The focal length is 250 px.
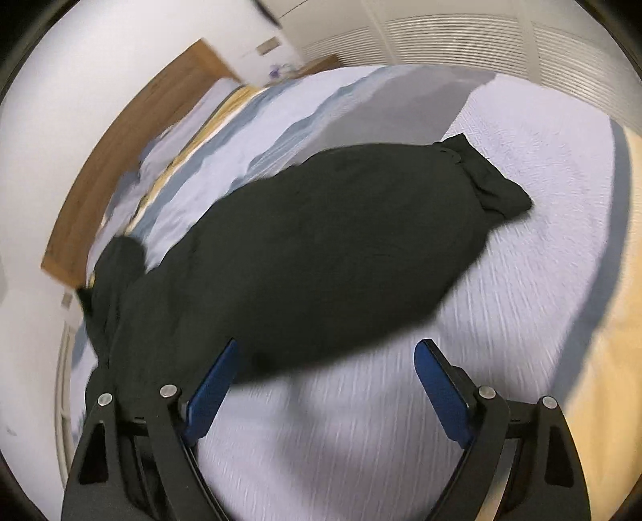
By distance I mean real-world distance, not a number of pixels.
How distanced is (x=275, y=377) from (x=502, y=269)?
15.2cm

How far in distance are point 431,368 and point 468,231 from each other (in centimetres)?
7.8

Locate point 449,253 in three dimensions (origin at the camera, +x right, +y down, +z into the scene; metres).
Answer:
(0.065, -0.011, 0.120)

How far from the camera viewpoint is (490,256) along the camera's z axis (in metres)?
0.119

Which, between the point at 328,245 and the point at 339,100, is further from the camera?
the point at 339,100

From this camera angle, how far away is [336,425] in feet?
0.382

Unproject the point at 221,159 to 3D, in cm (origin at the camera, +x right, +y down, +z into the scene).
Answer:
(-23.3, -25.4, 46.7)

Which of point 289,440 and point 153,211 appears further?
point 153,211

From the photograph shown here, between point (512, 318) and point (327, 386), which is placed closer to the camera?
point (512, 318)

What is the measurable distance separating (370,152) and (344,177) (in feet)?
0.093

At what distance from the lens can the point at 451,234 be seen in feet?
0.395

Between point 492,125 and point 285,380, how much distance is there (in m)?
0.270

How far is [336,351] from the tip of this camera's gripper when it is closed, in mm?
9

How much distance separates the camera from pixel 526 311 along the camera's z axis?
0.096m

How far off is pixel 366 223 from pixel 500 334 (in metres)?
0.093

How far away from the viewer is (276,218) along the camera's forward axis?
0.154m

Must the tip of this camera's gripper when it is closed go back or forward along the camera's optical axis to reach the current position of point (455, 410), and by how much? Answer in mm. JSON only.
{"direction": "back", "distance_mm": 63}

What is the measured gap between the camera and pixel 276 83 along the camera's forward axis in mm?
1123

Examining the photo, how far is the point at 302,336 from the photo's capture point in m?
0.134

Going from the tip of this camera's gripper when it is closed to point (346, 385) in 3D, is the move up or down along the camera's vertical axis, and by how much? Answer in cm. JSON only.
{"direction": "down", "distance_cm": 2.4}

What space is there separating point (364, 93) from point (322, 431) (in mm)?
407

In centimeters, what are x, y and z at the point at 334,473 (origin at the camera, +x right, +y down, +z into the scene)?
(0.4, 10.7, 10.2)

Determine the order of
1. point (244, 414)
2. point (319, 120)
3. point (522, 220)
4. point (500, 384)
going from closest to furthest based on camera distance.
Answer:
point (500, 384) → point (522, 220) → point (244, 414) → point (319, 120)

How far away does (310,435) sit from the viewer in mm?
119

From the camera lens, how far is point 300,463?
4.41 inches

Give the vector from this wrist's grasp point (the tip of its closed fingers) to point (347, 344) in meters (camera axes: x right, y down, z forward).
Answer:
(0.010, 0.002, 0.003)

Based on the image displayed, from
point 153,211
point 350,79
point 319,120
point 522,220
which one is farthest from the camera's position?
point 153,211
